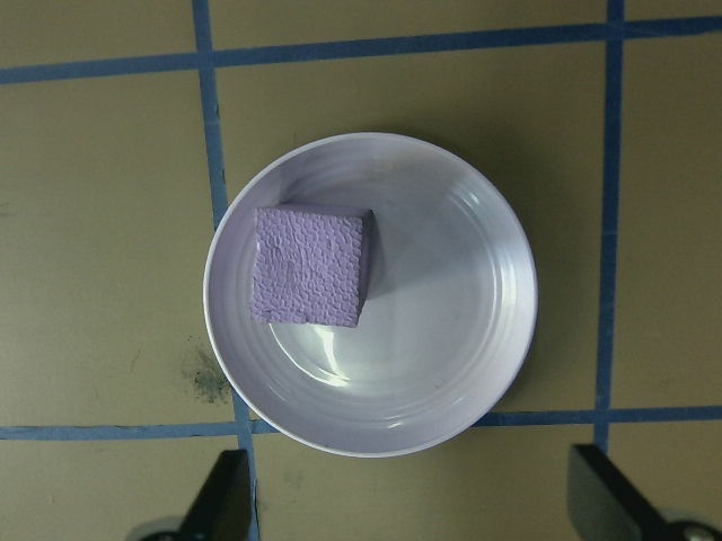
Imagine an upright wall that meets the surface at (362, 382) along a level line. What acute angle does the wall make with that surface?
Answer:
87°
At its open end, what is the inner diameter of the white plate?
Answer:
18.9 centimeters
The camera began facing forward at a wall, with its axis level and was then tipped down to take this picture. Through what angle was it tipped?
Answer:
78°
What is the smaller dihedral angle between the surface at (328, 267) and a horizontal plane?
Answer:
1°
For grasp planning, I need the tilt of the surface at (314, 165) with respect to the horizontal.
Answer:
40°
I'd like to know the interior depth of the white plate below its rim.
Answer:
2.3 centimeters
